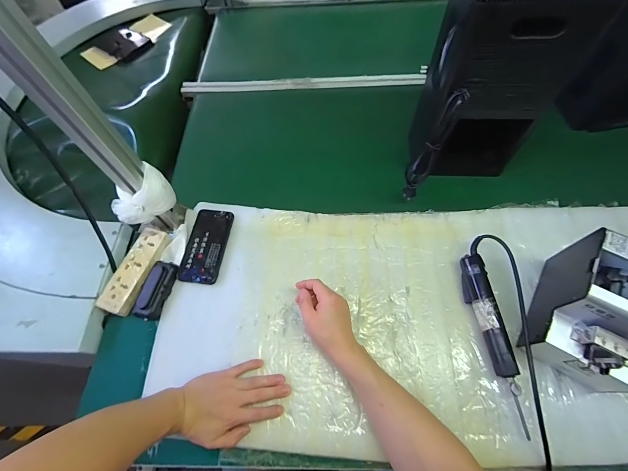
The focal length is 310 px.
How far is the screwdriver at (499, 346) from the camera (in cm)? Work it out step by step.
Opposite edges: (466, 254), (528, 439)
Actual size across the view ≈ 31.7 cm
Size in pixels = √((528 − 466)² + (439 − 254)²) = 195 px
Distance from the camera = focal length × actual size ÷ size in pixels = 310 × 31.7 ÷ 195 = 50.4 cm
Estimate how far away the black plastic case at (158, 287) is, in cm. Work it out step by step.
Opposite edges: (168, 262), (143, 319)
Actual size across the view ≈ 11.3 cm
Size in pixels = √((168 − 143)² + (319 − 262)²) = 62 px
Distance from the camera = focal length × actual size ÷ size in pixels = 310 × 11.3 ÷ 62 = 56.5 cm
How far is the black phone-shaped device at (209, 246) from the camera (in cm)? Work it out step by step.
Opposite edges: (216, 210), (195, 282)
Actual size across the view ≈ 14.9 cm
Size in pixels = √((216 − 195)² + (282 − 210)²) = 75 px
Distance from the camera = focal length × actual size ÷ size in pixels = 310 × 14.9 ÷ 75 = 61.6 cm
